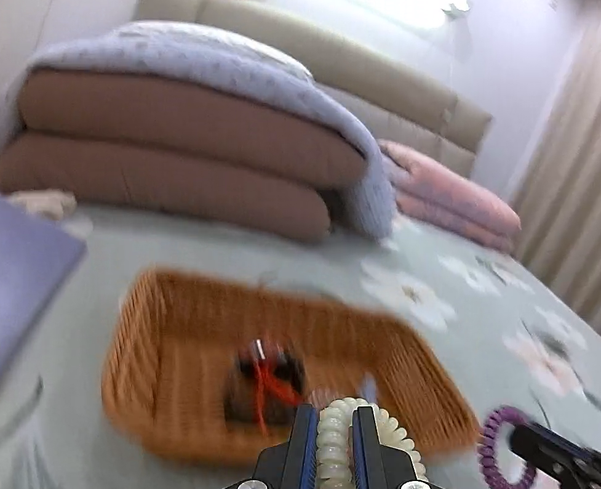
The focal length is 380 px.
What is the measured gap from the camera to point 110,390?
0.189 m

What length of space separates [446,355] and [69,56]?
0.729 m

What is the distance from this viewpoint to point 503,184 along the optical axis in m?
2.242

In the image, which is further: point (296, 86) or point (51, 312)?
point (296, 86)

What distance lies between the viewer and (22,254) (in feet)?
1.073

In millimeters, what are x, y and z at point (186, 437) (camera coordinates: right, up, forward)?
(-64, -101, 180)

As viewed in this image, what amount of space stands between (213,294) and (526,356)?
0.581m

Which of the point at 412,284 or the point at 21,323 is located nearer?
the point at 21,323

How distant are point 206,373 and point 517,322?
0.727 meters

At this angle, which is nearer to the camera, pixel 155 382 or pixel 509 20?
pixel 155 382

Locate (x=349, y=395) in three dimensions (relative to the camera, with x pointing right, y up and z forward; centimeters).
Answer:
(4.6, -14.3, 34.1)

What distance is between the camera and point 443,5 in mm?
1680

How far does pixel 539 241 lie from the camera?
6.233 feet

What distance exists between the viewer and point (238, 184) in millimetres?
628

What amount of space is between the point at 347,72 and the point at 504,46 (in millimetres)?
1099

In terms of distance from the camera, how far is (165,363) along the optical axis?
0.298 meters

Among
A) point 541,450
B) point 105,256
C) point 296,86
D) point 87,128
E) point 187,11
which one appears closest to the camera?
point 541,450

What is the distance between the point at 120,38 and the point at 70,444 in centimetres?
57.2

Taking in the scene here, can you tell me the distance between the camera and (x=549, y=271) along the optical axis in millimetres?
1781

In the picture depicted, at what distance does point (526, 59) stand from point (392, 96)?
1.078 metres

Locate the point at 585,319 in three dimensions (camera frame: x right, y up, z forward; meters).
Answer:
(1.432, -0.316, 1.494)

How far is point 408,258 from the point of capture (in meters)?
0.857

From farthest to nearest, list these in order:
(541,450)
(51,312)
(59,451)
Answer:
(51,312), (59,451), (541,450)
